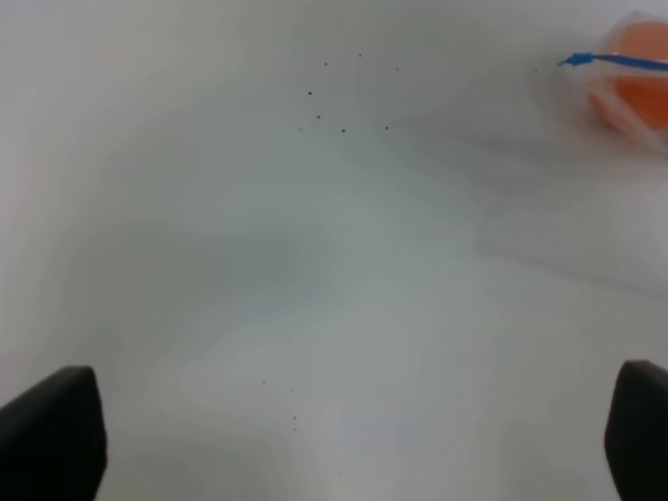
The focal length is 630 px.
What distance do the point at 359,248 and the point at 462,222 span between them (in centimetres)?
7.6

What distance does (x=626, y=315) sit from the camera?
423 mm

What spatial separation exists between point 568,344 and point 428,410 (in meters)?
0.103

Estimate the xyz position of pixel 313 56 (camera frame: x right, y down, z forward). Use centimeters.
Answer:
(-1.5, -14.7, 49.3)

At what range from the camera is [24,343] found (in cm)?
40.1

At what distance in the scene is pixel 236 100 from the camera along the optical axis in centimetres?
47.4

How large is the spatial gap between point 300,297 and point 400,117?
15.9 centimetres

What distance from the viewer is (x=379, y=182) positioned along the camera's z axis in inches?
17.81

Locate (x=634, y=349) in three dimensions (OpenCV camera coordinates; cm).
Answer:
(19.5, 6.6, 41.4)

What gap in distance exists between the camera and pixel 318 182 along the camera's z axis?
450mm

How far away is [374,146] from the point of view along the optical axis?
0.463 meters

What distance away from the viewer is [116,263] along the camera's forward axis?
0.422m

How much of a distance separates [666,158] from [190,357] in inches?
14.50

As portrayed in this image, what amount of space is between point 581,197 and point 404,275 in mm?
143

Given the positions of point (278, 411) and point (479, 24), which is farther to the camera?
point (479, 24)

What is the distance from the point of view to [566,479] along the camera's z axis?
1.252 feet

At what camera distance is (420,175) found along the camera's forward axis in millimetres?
456

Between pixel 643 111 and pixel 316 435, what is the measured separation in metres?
0.328

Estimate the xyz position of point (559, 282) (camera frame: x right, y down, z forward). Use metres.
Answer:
(0.153, 0.024, 0.430)
